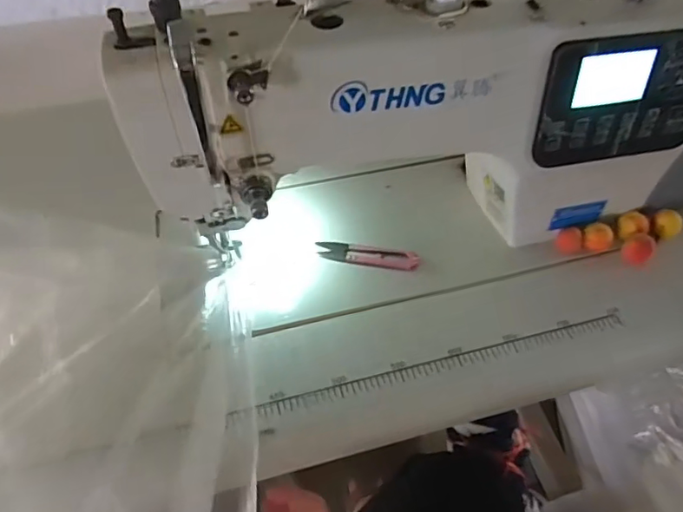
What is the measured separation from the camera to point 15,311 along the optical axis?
42.8 centimetres

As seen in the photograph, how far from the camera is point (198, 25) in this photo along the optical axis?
14.95 inches

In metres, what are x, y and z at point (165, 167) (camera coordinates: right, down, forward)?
(-0.125, -0.063, 0.398)

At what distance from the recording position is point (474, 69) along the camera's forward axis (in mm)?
390

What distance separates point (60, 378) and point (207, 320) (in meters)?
0.118

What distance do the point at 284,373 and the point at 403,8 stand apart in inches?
11.61

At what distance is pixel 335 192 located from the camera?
601 mm

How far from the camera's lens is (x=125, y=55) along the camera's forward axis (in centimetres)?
36.3

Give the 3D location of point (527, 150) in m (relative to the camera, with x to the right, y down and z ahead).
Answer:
(0.149, -0.084, 0.435)

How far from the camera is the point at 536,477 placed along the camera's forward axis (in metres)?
1.026

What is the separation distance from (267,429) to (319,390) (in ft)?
0.165

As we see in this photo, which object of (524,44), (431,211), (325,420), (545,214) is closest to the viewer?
(524,44)

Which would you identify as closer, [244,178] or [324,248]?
[244,178]

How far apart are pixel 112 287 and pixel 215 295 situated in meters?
0.085

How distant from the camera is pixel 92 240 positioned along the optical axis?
479 mm

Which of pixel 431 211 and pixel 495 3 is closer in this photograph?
pixel 495 3

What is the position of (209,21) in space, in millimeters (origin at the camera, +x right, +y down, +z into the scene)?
(-91, -162, 385)

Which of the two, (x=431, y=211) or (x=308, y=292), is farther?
(x=431, y=211)

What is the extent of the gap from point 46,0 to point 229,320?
2.362m

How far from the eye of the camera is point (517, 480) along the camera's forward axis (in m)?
0.606

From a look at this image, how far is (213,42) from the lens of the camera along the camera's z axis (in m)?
0.367

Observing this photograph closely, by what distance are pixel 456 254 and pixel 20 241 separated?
396 millimetres

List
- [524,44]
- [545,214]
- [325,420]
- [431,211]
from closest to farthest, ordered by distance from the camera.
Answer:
[524,44] → [325,420] → [545,214] → [431,211]
